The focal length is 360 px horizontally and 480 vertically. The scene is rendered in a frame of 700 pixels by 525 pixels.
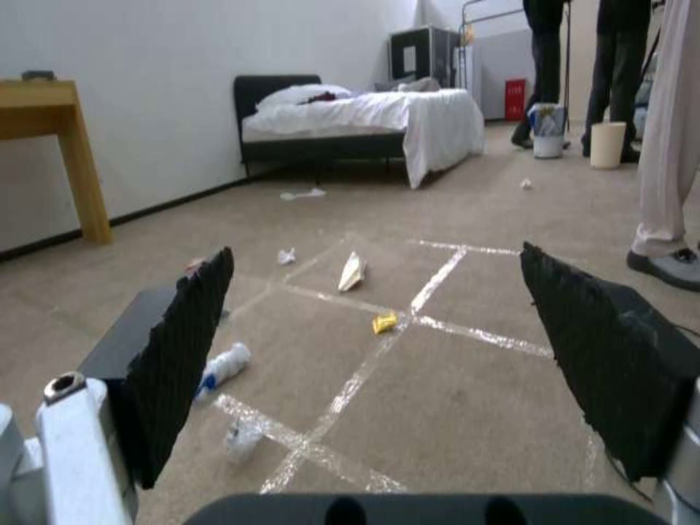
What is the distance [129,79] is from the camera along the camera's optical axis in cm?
283.7

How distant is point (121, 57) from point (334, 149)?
1.776m

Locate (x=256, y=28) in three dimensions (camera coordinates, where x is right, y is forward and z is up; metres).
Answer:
(-1.035, 3.839, 1.900)

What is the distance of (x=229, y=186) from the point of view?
145.51 inches

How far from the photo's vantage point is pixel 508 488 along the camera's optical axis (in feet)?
2.124

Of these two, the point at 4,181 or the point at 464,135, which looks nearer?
the point at 4,181

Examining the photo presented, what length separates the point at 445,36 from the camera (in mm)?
5922

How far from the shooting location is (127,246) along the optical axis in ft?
7.524

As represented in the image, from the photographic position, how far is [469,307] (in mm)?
1201

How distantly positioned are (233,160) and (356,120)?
4.873 feet

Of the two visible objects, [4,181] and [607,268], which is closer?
[607,268]

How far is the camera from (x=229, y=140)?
12.007 feet

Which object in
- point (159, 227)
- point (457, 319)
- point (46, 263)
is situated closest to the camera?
point (457, 319)

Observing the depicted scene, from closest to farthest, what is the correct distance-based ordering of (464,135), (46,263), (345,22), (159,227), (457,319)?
(457,319)
(46,263)
(159,227)
(464,135)
(345,22)

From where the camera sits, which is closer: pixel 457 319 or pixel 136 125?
pixel 457 319

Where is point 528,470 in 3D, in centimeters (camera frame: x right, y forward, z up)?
(33.8, 67.3, -30.2)

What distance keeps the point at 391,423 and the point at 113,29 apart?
3.171 metres

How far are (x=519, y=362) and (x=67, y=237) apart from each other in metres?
3.027

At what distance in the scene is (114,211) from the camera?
9.181 ft

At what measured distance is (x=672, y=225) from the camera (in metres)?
1.207

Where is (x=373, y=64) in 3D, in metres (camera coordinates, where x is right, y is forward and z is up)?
(0.364, 5.802, 2.416)

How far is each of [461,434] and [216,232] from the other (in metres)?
2.010

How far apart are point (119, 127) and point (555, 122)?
12.368 ft
